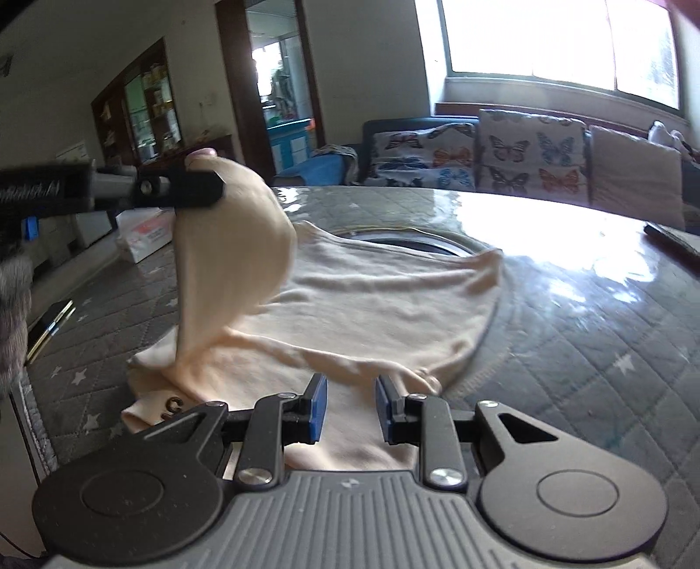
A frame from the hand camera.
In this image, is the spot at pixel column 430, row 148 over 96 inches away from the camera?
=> no
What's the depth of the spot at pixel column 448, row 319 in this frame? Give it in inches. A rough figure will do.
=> 11
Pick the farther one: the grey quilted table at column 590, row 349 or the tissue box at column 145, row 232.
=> tissue box
